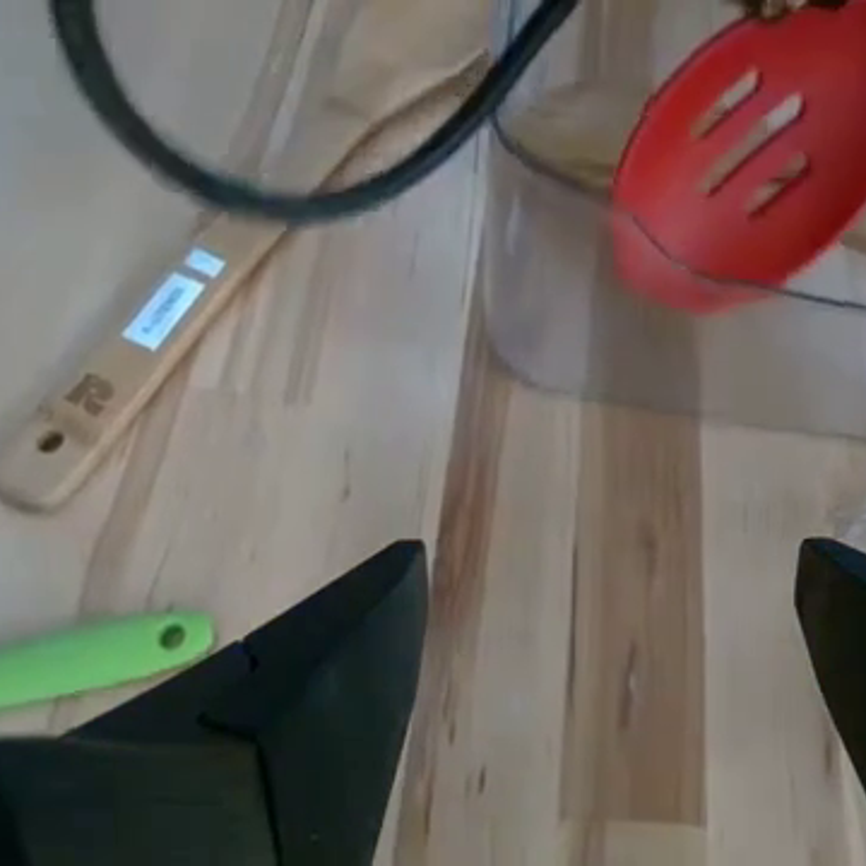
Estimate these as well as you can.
Prompt: If the labelled wooden spatula seen at (x=417, y=39) were pushed straight toward the red slotted spatula seen at (x=768, y=135), which way would it move from the camera's view, right or left?
Response: right

Prompt: Sliding the green spatula seen at (x=107, y=653) straight sideways in the image until it meets the labelled wooden spatula seen at (x=417, y=39), which direction would it travel: right or left?
Response: right

Prompt: Which of the green spatula seen at (x=107, y=653) or the red slotted spatula seen at (x=768, y=135) sits with a smaller gap to the image's upper border?
Response: the red slotted spatula

Prompt: If the green spatula seen at (x=107, y=653) is tapped gently on its right side as the camera sees it, so it shifts a bit, are the red slotted spatula seen at (x=768, y=135) and the green spatula seen at (x=107, y=653) closer together or further apart afterwards?
Response: further apart

